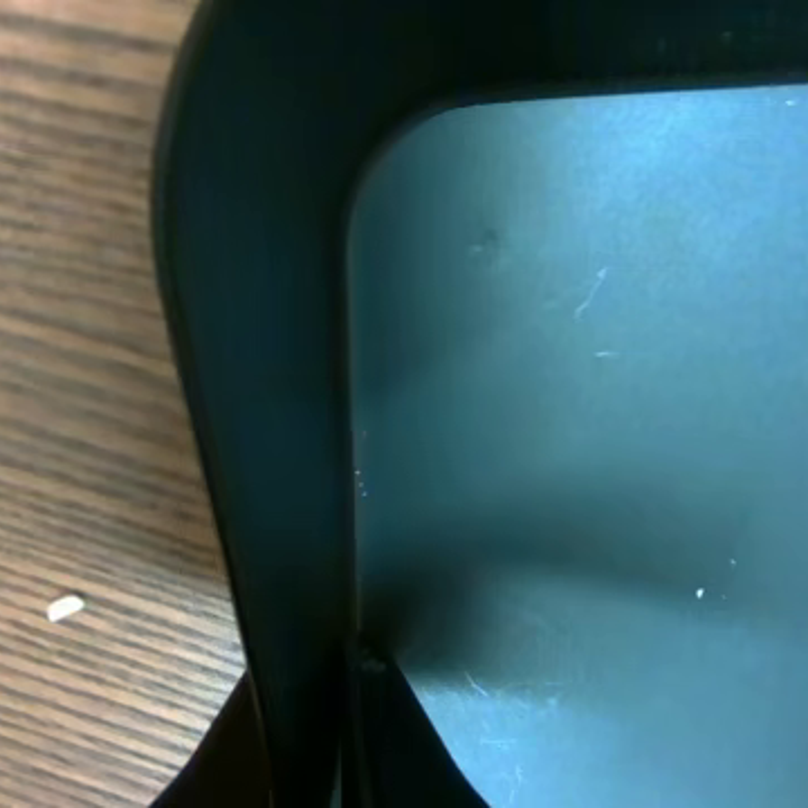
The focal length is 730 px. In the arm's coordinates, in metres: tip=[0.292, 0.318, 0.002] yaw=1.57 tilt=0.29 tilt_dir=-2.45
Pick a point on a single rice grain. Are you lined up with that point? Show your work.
Single rice grain: pixel (66, 607)
Spot straight below the gripper: (316, 663)
Gap right in the picture: about -0.040 m
Gap up in the picture: about -0.002 m
Picture right, in the arm's axes = (cos(yaw), sin(yaw)) = (cos(1.57), sin(1.57)) = (0.001, 1.000)
Picture up, in the arm's axes = (-sin(yaw), cos(yaw)) = (-1.000, 0.001)
Move = gap right * picture right + gap up * picture up = -0.040 * (0.001, 1.000) + (-0.002) * (-1.000, 0.001) = (0.002, -0.040) m
Target = tip + move = (0.292, 0.318) + (0.002, -0.040) = (0.294, 0.278) m
Length of the move = sqrt(0.002^2 + (-0.040)^2) = 0.040 m
Lined up (within 0.02 m)? 0.040 >= 0.02, so no
